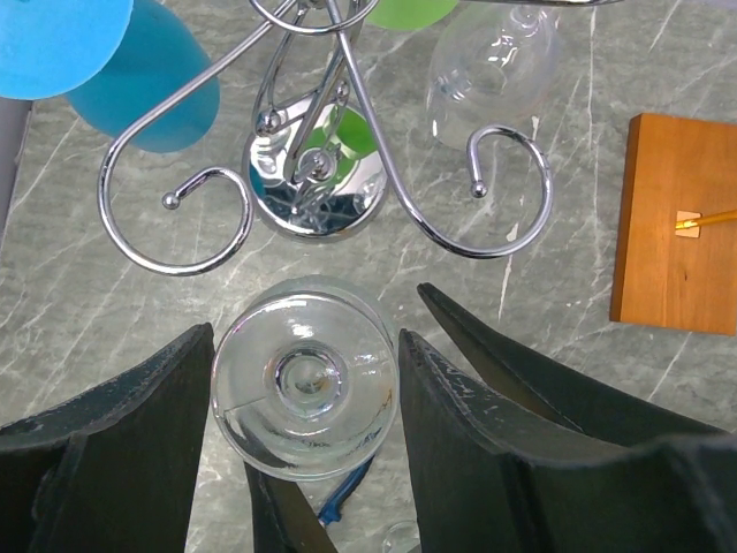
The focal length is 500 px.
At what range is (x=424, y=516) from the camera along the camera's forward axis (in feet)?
0.357

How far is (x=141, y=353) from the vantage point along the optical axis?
47.8 cm

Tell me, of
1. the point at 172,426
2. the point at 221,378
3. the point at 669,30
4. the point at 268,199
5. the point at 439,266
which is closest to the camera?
the point at 172,426

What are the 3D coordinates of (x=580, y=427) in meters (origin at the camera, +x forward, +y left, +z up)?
(0.146, -0.060, -0.043)

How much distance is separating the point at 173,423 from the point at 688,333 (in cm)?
57.7

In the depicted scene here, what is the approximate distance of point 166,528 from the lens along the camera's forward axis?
9.8cm

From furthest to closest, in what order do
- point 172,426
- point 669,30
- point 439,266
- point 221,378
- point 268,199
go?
1. point 669,30
2. point 439,266
3. point 268,199
4. point 221,378
5. point 172,426

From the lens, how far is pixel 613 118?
53.8cm

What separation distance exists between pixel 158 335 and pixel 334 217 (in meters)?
0.212

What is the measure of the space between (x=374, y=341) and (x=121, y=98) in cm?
18.1

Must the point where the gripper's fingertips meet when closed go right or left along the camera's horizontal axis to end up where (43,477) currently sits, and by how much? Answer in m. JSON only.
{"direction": "left", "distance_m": 0.019}

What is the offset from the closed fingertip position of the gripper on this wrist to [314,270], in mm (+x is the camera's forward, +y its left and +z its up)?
(351, 37, 25)

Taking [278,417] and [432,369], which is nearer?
[432,369]

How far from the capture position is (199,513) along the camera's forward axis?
0.481 meters

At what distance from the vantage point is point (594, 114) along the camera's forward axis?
536mm

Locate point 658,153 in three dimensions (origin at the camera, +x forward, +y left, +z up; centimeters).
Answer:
(52.1, -29.0, 12.3)

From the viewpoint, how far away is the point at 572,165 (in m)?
0.532

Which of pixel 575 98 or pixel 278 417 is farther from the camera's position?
pixel 575 98

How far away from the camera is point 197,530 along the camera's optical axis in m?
0.480

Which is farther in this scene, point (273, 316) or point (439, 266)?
point (439, 266)

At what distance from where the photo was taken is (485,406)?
91 millimetres

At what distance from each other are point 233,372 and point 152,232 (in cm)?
39.0

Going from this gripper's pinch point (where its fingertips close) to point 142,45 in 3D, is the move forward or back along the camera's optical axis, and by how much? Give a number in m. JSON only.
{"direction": "forward", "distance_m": 0.076}

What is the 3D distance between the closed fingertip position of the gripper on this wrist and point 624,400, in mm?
95

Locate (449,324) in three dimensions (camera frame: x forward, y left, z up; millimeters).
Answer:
(202, -32, -19)

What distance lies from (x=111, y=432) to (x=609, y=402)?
0.446 feet

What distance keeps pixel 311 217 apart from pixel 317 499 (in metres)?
0.281
